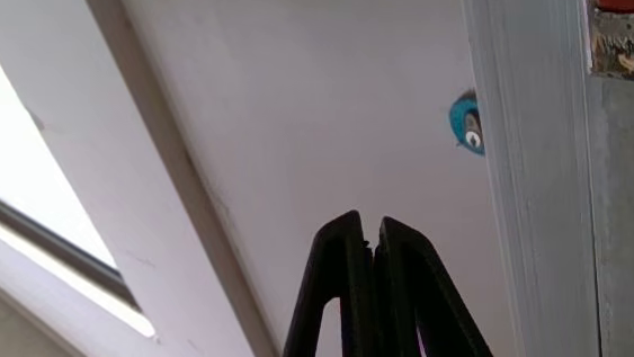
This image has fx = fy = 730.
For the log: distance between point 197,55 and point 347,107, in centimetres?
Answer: Approximately 21.9 cm.
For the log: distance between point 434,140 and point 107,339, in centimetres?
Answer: Approximately 139.5 cm.
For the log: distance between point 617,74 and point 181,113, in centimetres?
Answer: Approximately 74.5 cm.
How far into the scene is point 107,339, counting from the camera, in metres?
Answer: It's about 1.784 m away.
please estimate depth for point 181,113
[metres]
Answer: Its depth is about 0.899 m.
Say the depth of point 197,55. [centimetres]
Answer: 80.4 cm from the camera.
